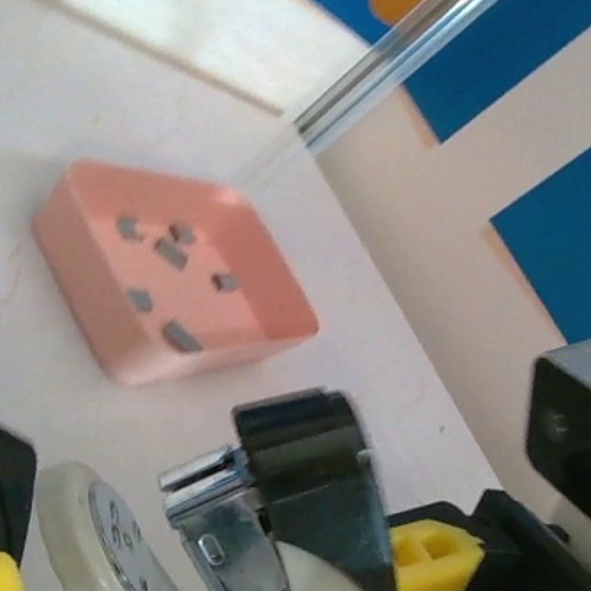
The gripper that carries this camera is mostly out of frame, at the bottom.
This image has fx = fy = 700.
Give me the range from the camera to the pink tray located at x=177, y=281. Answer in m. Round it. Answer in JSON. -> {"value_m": 0.47}
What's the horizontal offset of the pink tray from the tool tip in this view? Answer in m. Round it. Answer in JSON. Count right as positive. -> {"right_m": -0.11}
